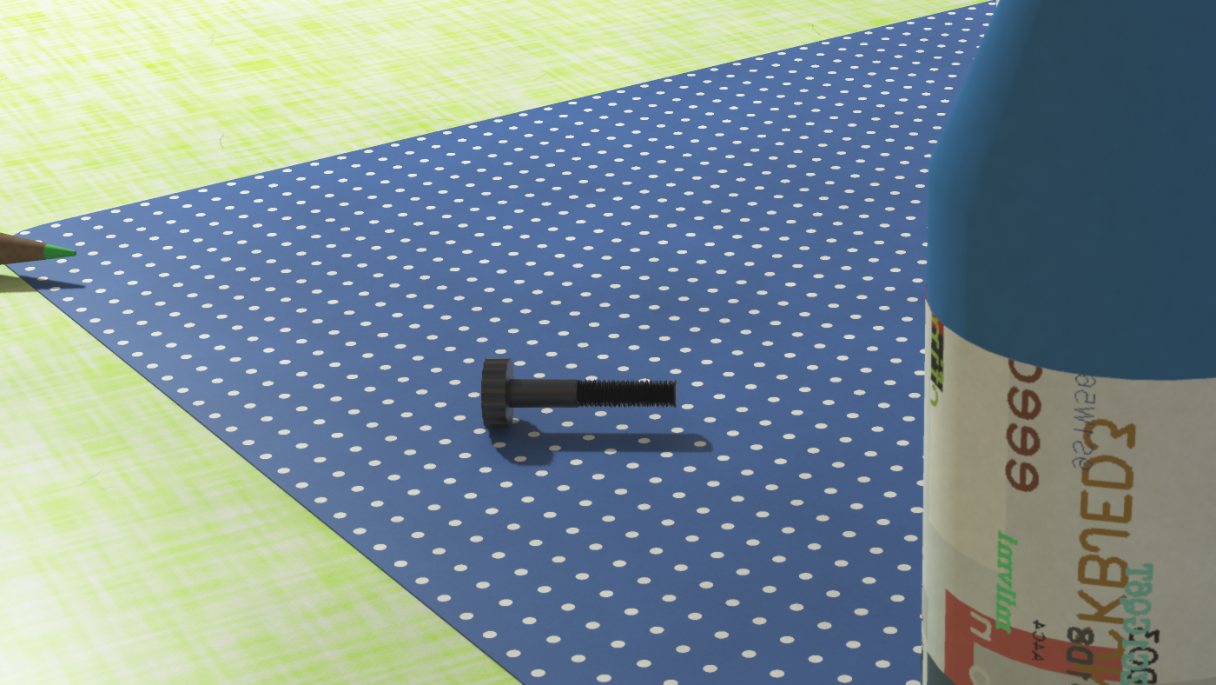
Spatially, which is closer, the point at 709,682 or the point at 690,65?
the point at 709,682

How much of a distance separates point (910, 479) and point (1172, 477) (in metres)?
0.193

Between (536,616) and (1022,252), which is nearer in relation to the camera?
(1022,252)

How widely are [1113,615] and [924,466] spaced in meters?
0.033

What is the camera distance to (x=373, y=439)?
1.700 feet

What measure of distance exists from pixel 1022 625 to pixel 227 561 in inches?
7.88

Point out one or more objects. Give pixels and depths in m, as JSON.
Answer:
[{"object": "bolt", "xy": [561, 393], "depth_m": 0.515}]

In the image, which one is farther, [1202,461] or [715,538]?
[715,538]

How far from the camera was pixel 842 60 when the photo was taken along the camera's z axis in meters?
0.740

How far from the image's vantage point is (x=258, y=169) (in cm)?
67.3

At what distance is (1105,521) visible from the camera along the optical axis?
0.303m

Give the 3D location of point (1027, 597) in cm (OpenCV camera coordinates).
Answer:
(5.1, 3.1, 31.2)

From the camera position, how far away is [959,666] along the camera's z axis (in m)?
0.325

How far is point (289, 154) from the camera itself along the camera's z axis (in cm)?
68.4

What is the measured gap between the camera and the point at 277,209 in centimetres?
64.4

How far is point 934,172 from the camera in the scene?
311 mm

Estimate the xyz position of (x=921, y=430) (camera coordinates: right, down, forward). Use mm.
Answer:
(63, 18, 512)

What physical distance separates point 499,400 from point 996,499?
21.3 cm
